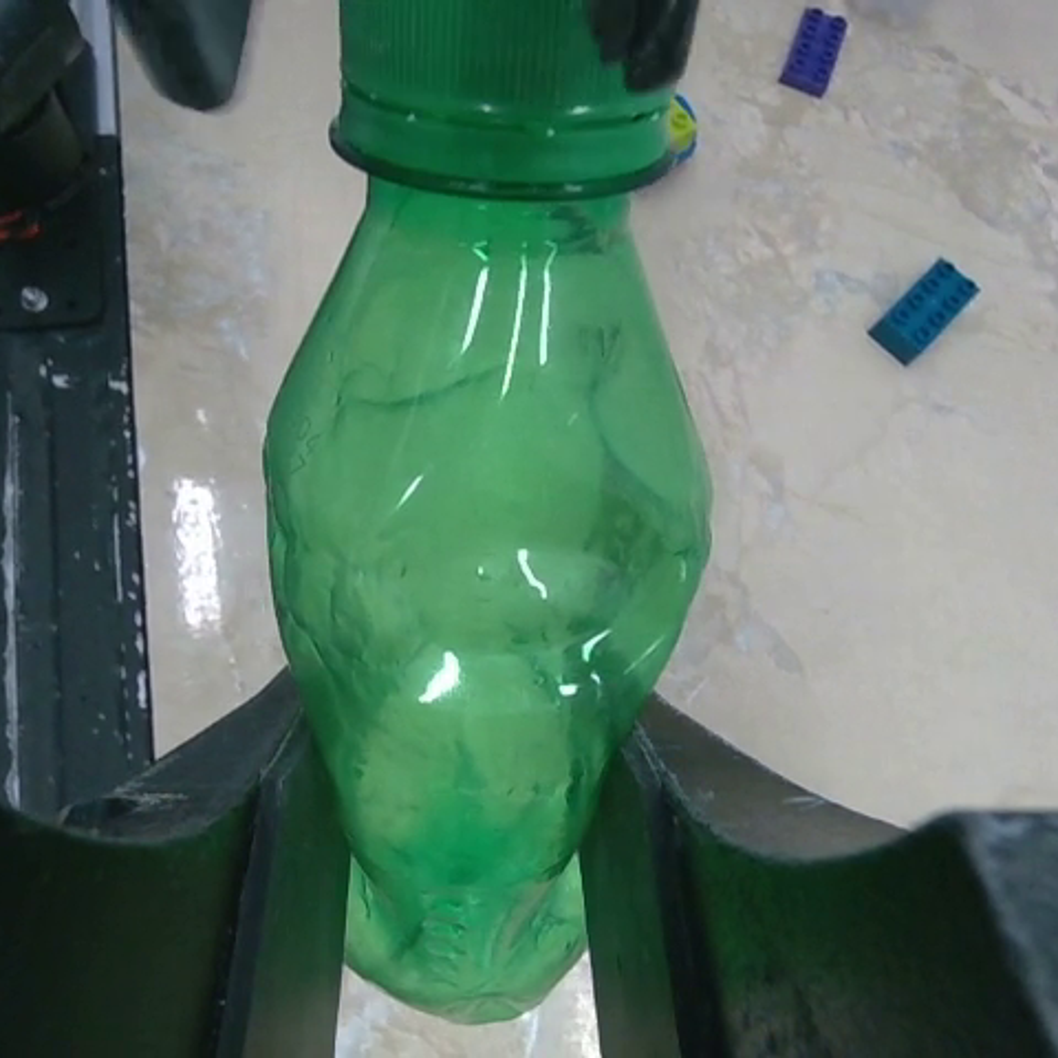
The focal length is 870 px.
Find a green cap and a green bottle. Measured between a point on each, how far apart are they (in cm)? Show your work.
Green cap: pixel (481, 98), depth ~ 6.8 cm
Green bottle: pixel (486, 468), depth ~ 8.4 cm
Gap across the image ~ 2.8 cm
Depth gap = 8.4 - 6.8 = 1.6 cm
Distance = sqrt(gap across the image**2 + depth gap**2) = sqrt(2.8**2 + 1.6**2) = 3.2 cm
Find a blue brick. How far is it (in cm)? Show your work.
Location: (940, 296)
Edges: (887, 348), (962, 274)
Size in the image = sqrt((962 - 887)**2 + (348 - 274)**2) = 105 px
Physical size ~ 6.6 cm
Depth = focal length * physical size / size in the image = 870 * 6.6 / 105 = 54.7 cm
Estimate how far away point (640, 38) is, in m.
0.07
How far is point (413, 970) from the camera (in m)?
0.13
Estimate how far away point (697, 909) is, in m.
0.07
